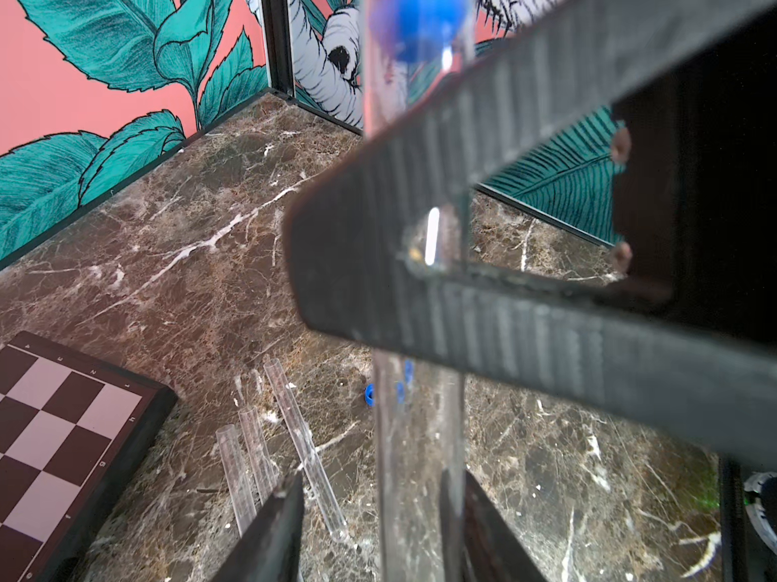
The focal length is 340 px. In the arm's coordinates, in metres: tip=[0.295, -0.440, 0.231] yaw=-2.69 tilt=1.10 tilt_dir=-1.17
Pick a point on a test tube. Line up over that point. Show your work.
Test tube: at (296, 425)
Spot straight below the gripper: (345, 533)
Offset right in the picture ≈ -0.046 m
Offset up in the picture ≈ 0.075 m
Picture right, in the arm's axes = (cos(yaw), sin(yaw)) = (cos(-2.69), sin(-2.69)) = (-0.900, -0.436)
Picture up, in the arm's axes = (-sin(yaw), cos(yaw)) = (0.436, -0.900)
Move = offset right · picture right + offset up · picture up = -0.046 · (-0.900, -0.436) + 0.075 · (0.436, -0.900) = (0.074, -0.047) m
Target = tip + move = (0.295, -0.440) + (0.074, -0.047) = (0.369, -0.487) m
Length of the move = √(0.074² + (-0.047)²) = 0.088 m
Lined up before the move (within 0.02 m)? 0.088 ≥ 0.02, so no
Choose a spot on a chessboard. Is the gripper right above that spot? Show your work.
Chessboard: at (13, 474)
Spot straight below the gripper: (345, 533)
Offset right in the picture ≈ -0.237 m
Offset up in the picture ≈ 0.031 m
Picture right, in the arm's axes = (cos(yaw), sin(yaw)) = (cos(-2.69), sin(-2.69)) = (-0.900, -0.436)
Picture up, in the arm's axes = (-sin(yaw), cos(yaw)) = (0.436, -0.900)
Move = offset right · picture right + offset up · picture up = -0.237 · (-0.900, -0.436) + 0.031 · (0.436, -0.900) = (0.227, 0.075) m
Target = tip + move = (0.295, -0.440) + (0.227, 0.075) = (0.522, -0.365) m
Length of the move = √(0.227² + 0.075²) = 0.239 m
Lined up (within 0.02 m)? 0.239 ≥ 0.02, so no
